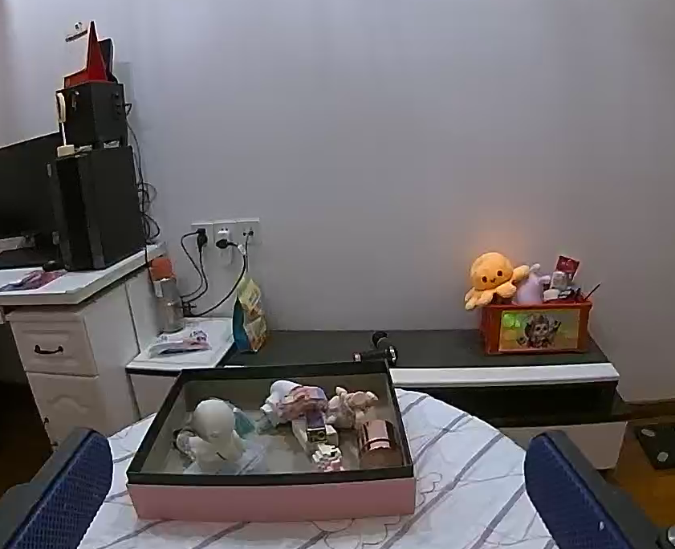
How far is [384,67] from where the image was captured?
4.801 ft

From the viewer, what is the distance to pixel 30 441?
168.3 centimetres

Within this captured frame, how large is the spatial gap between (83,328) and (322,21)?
118.4cm

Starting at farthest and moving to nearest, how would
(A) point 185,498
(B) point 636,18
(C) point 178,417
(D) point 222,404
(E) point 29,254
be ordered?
(E) point 29,254
(B) point 636,18
(C) point 178,417
(D) point 222,404
(A) point 185,498

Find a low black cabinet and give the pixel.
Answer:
(485,359)

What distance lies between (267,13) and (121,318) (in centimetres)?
109.0

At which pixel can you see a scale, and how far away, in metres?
[671,443], 1.423 metres

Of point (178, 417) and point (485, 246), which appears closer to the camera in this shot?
point (178, 417)

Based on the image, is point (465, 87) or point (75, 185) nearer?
point (75, 185)

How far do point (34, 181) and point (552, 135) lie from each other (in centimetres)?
179.7

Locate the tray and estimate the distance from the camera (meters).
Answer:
(274,498), 0.428 meters

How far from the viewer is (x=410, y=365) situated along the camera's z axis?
1.41 m

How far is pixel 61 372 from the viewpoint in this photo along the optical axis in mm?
1282

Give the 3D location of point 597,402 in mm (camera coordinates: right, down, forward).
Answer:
(767, 366, 1277)

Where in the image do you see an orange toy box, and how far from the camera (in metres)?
(537, 323), 1.391 metres

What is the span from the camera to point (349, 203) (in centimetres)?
159.4

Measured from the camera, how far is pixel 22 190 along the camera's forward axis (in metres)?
1.56

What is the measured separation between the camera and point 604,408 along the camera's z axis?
1.27 metres

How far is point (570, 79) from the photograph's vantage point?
1.39m

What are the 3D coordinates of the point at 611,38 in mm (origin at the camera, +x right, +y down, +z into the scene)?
(916, -789, 1326)

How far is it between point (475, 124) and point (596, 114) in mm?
423
